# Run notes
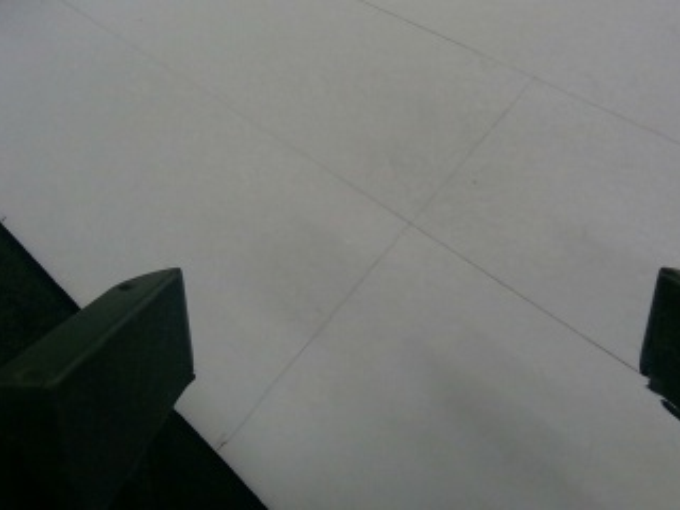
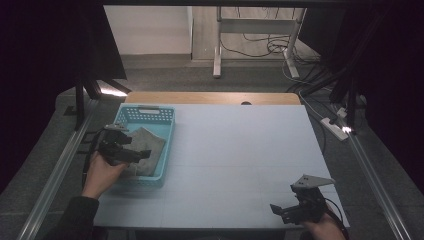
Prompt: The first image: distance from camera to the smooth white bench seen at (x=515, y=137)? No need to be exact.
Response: About 19 cm from the camera.

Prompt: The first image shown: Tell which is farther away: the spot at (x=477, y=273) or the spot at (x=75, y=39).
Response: The farther one is the spot at (x=75, y=39).

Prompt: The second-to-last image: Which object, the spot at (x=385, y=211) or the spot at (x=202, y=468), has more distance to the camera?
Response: I think the spot at (x=385, y=211).

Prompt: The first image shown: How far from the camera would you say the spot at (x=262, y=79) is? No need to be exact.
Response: 23 cm, roughly.

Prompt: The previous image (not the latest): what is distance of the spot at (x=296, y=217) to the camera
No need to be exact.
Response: It's roughly 20 cm from the lens.

